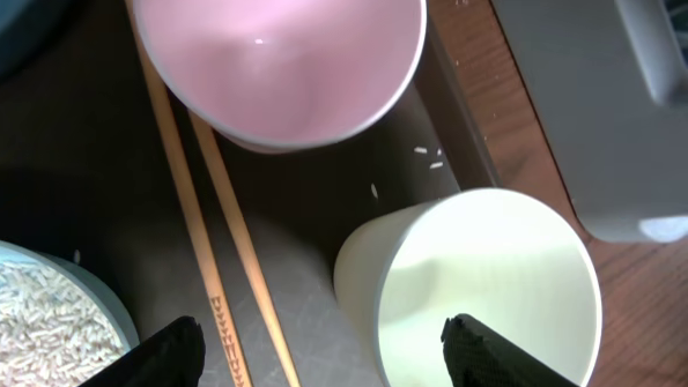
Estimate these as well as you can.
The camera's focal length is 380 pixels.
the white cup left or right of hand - Right.
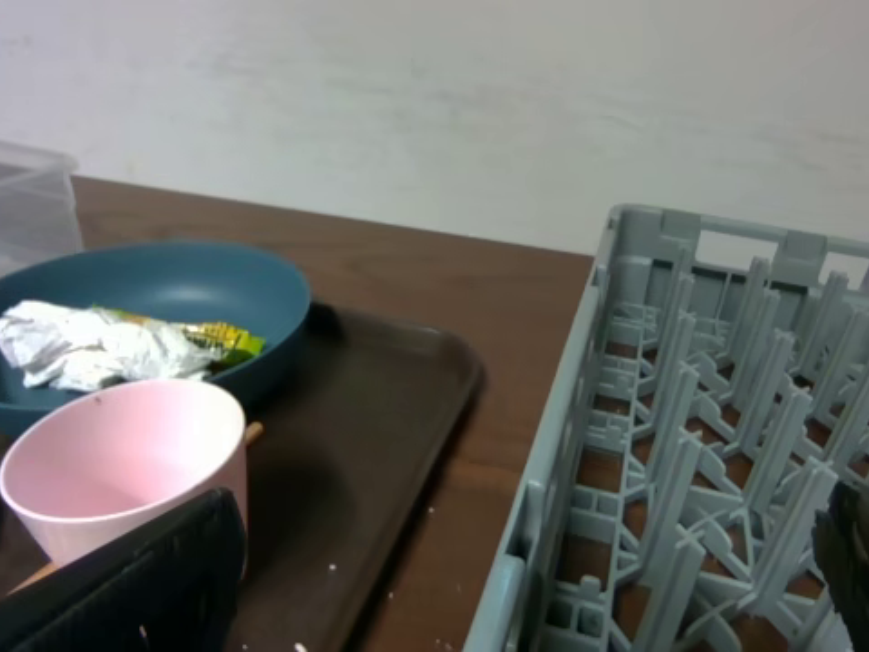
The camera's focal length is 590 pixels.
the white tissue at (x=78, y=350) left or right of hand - Left.
